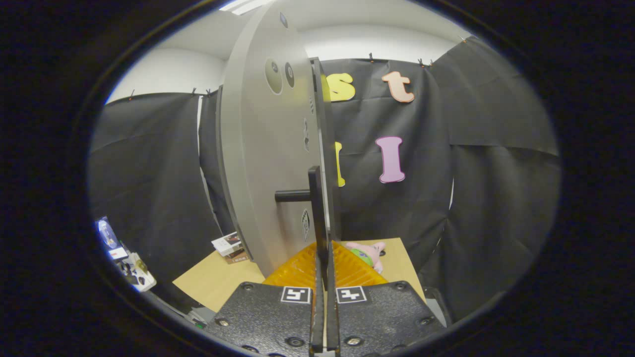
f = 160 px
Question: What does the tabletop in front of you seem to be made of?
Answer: It looks like it is made of light-coloured wood.

Question: In this image, which is closer: point (388,287) or point (458,186)?
Answer: Point (388,287).

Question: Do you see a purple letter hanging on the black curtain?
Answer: Yes, there is one.

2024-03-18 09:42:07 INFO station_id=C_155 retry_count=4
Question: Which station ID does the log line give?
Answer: C_155

Question: point (234,88) or point (345,65) nearer to camera
Answer: Point (234,88).

Question: Give an estimate of the distance between point (234,88) and the light wooden tabletop @ (218,280). [millimetres] No need to be exact. Don't use digits.
Answer: Nine hundred nineteen millimetres.

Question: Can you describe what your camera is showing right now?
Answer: A tall grey panel with a black handle stands close in front of my gripper, with a light wooden table below and black curtains carrying colourful letters behind it.

Question: how far away is the light wooden tabletop @ (218,280) from the camera in this shot
[millimetres] No need to be exact. Don't use digits.
Answer: Five hundred fifty-three millimetres.

